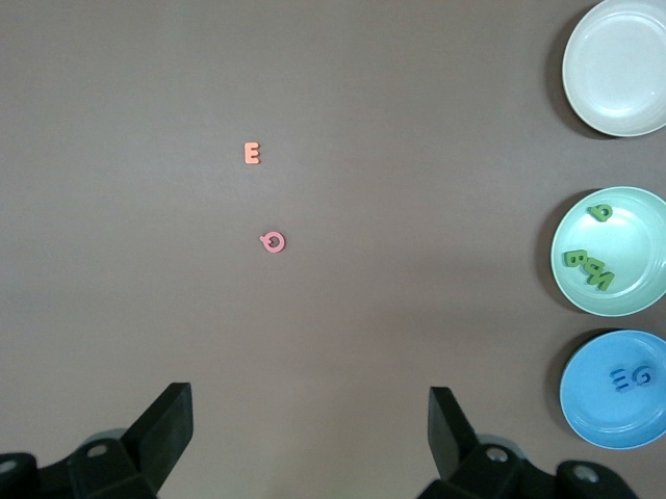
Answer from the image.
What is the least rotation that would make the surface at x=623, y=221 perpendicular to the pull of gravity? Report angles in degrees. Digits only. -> 4
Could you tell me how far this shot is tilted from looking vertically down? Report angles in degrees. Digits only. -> 7
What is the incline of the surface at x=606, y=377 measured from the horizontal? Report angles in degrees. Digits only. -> 2
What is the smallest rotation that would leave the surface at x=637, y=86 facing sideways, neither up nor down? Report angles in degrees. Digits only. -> 89
